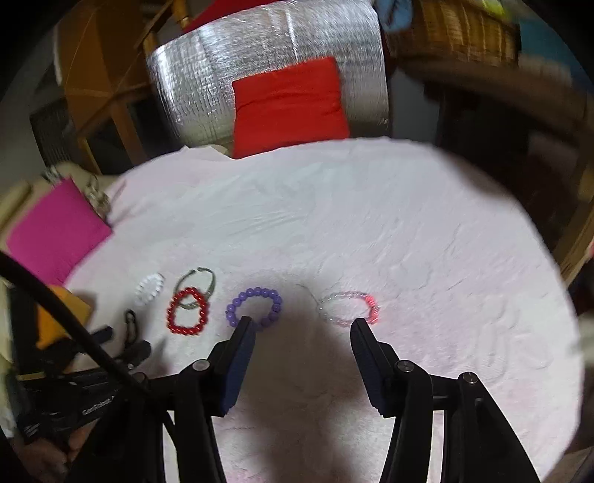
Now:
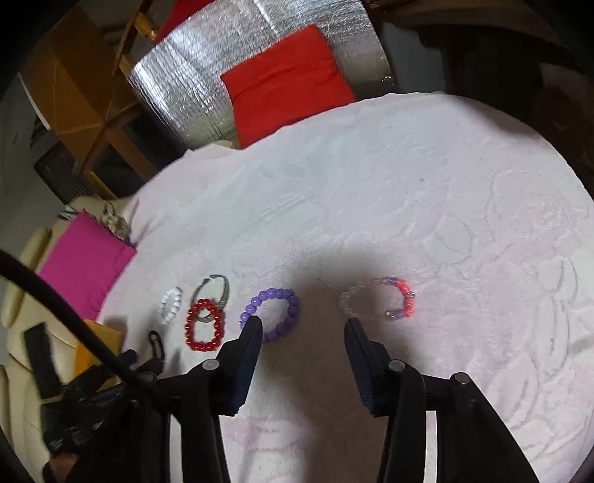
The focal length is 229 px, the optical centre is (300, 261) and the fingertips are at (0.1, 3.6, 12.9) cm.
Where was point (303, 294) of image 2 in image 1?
[286, 296]
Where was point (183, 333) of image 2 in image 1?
[164, 317]
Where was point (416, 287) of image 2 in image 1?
[381, 303]
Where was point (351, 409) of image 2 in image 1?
[323, 392]
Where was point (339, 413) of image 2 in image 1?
[311, 396]
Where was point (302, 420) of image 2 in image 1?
[277, 401]
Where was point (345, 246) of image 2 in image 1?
[326, 263]
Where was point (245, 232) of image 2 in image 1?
[234, 235]
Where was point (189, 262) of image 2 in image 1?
[173, 252]
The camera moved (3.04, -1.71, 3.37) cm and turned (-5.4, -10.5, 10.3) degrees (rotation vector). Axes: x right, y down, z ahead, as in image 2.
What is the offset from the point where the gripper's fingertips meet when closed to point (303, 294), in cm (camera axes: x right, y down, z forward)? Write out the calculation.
Same point in image 1: (286, 296)
Lens distortion: small
Corrected for the turn = (286, 296) rotated by (5.4, 10.5, -10.3) degrees = (332, 273)
Disparity in x = 332 - 303 = 29 px
Pixels from centre = 332 - 300 = 32 px
Depth = (focal length * move right - pixels from centre * move ahead) / disparity = (229 * 3.04 - 32 * 3.37) / 29 = (696.16 - 107.84) / 29 = 588.32 / 29 = 20.3 cm
Right of the camera = (x - centre x) * depth / focal length = (303 - 300) * 20.3 / 229 = 0.3 cm
Down from the camera = (y - centre y) * depth / focal length = (294 - 261) * 20.3 / 229 = 2.9 cm
Offset = (right, down, depth) - fingertips = (0.3, 2.9, 20.3) - (0.1, 3.6, 12.9) = (0.2, -0.7, 7.4) cm
Would closing now pinch that exact spot? no
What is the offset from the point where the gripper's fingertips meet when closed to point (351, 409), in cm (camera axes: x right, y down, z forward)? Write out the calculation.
Same point in image 1: (323, 392)
Lens distortion: too large to triangulate
Depth: about 12.8 cm
Right of the camera: about 3.4 cm
Down from the camera: about 10.0 cm
Offset = (right, down, depth) - fingertips = (3.4, 10.0, 12.8) - (0.1, 3.6, 12.9) = (3.3, 6.4, -0.1) cm
Would closing now pinch that exact spot? no
